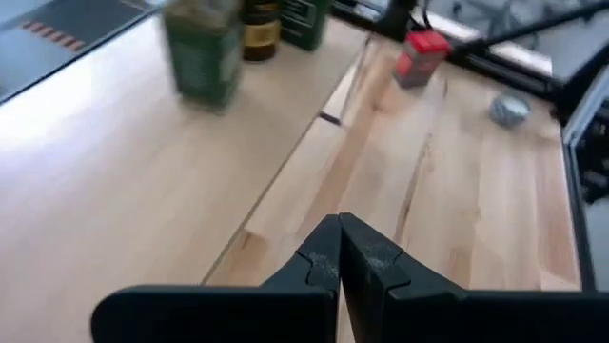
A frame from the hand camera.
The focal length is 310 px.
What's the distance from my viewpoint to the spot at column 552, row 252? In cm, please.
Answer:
Approximately 40.4 centimeters.
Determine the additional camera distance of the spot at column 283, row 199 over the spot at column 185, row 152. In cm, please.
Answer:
Approximately 15.8 centimeters.
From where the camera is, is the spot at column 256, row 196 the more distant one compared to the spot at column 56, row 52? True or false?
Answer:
False.
